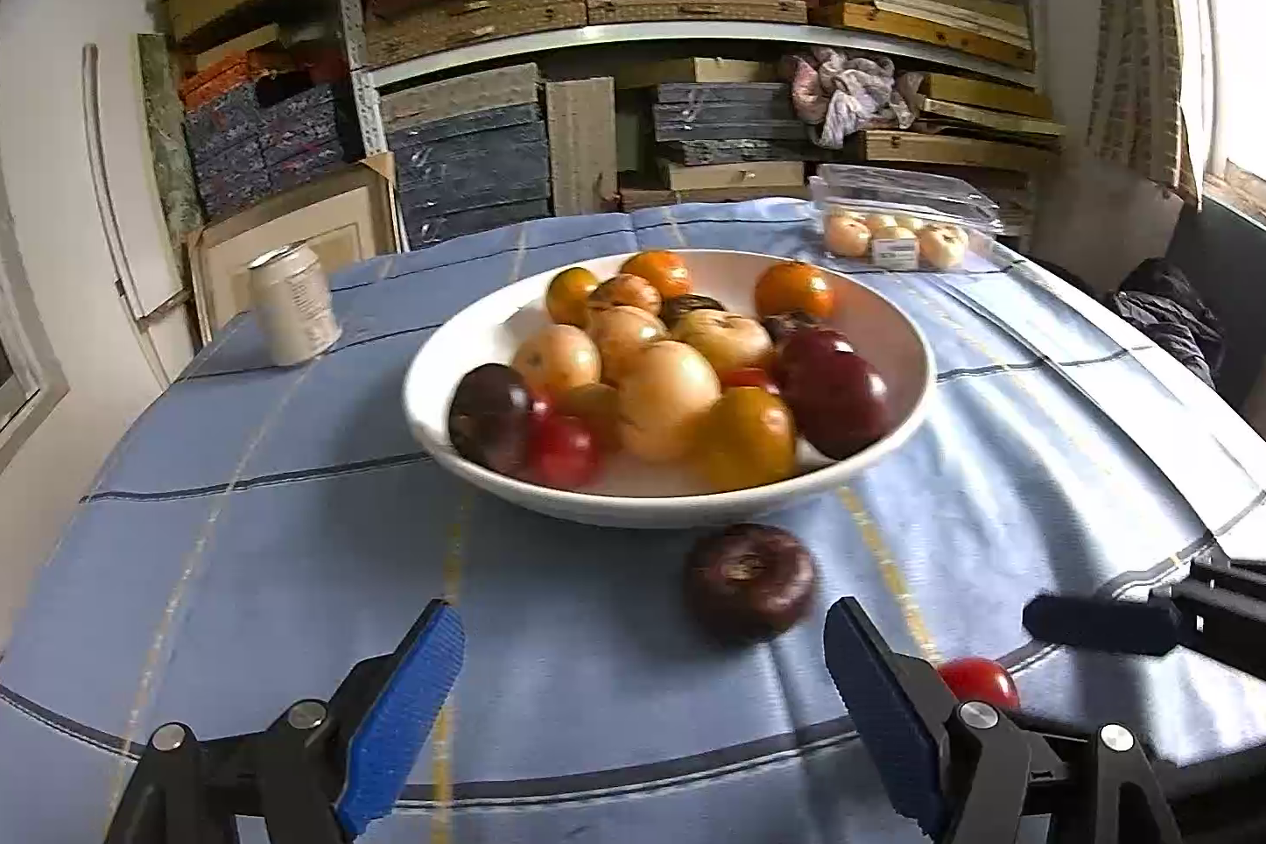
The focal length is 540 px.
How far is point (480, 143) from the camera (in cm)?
109.6
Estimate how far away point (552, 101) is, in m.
1.069
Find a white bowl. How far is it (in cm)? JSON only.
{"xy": [906, 356], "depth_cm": 23.3}
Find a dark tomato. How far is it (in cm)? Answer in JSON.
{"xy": [750, 581], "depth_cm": 15.8}
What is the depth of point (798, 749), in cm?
13.3
